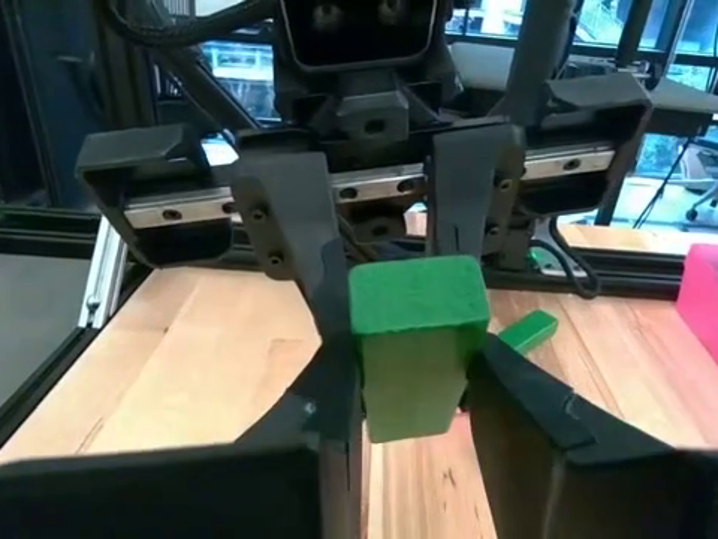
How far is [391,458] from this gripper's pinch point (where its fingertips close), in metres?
0.227

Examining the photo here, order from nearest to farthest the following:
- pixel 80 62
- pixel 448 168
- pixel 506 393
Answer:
pixel 506 393
pixel 448 168
pixel 80 62

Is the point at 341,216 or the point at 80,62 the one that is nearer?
the point at 341,216

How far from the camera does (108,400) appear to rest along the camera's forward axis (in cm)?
34.7

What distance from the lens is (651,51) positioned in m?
3.144

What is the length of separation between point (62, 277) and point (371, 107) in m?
0.440

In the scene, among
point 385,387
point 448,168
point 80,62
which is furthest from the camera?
point 80,62

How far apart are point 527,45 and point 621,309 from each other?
0.270 meters

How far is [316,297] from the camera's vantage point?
0.454 ft

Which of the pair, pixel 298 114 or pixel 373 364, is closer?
pixel 373 364

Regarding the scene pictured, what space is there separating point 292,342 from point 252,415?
8.4 cm

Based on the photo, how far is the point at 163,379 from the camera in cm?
36.6

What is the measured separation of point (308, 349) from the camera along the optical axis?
1.323 ft

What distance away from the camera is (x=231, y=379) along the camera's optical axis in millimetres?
369

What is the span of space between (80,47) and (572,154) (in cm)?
243.3

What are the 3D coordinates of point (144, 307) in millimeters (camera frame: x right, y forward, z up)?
(-189, 444, -34)

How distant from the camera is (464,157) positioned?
14.8 cm

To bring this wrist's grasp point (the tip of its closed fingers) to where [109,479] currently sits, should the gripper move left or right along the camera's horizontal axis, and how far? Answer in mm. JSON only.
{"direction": "left", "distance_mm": 36}

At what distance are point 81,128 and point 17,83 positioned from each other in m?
0.269

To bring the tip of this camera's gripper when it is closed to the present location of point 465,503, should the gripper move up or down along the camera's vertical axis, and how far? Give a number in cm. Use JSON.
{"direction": "down", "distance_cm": 12.0}

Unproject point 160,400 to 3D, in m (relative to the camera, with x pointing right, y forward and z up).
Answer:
(-0.138, 0.348, -0.091)

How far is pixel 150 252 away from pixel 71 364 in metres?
0.247

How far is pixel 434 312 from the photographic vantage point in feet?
0.287

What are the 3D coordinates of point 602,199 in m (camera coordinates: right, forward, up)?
(0.096, 0.186, 0.027)

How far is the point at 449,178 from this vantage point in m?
0.147

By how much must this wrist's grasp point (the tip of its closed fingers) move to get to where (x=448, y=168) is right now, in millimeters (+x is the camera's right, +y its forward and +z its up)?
(10, 39, 49)

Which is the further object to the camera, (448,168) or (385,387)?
(448,168)
